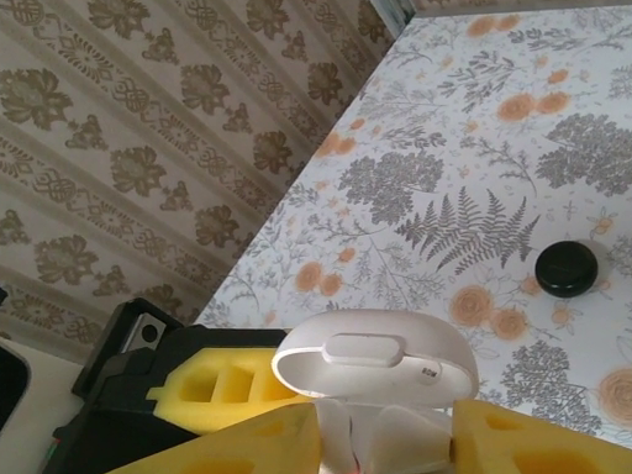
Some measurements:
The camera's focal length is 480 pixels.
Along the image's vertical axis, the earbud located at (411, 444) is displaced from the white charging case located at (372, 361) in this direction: down.
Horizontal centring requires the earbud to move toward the left.
